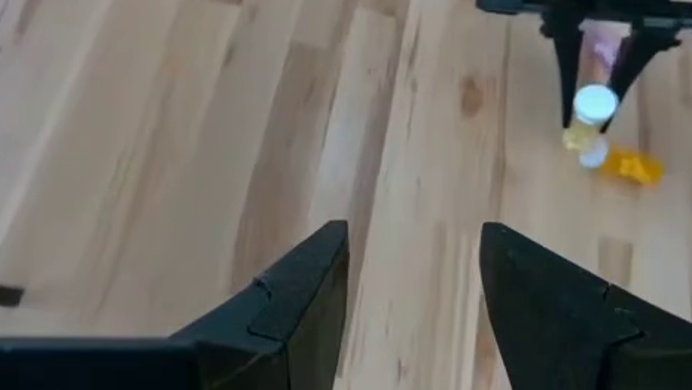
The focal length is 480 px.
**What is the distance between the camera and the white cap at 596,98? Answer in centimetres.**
34.7

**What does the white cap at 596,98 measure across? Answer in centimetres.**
3.0

